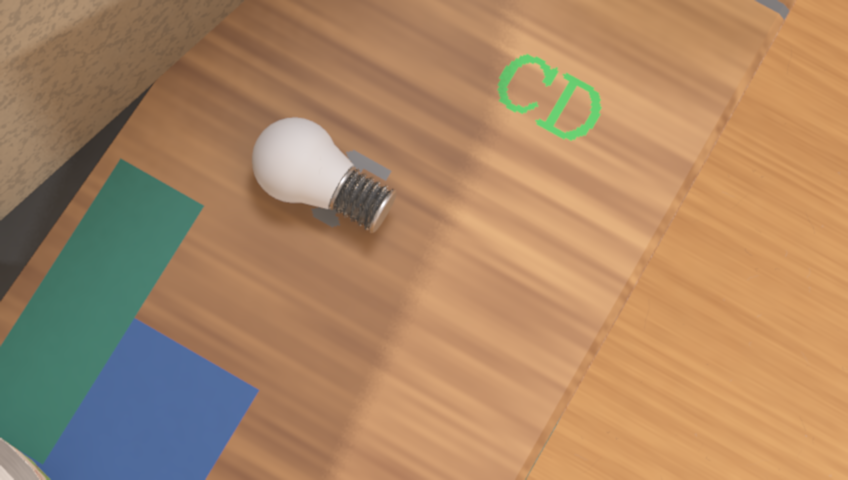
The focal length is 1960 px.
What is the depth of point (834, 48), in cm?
135.8
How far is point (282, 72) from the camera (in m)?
0.479
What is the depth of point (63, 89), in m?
0.437
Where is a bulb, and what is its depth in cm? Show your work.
Location: (317, 173)
Edges: (256, 141), (390, 208)
Size in pixels = √((390 − 256)² + (208 − 141)²) = 150 px
Physical size ≈ 3.5 cm
Depth = focal length × physical size ÷ size in pixels = 1960 × 3.5 ÷ 150 = 45.7 cm
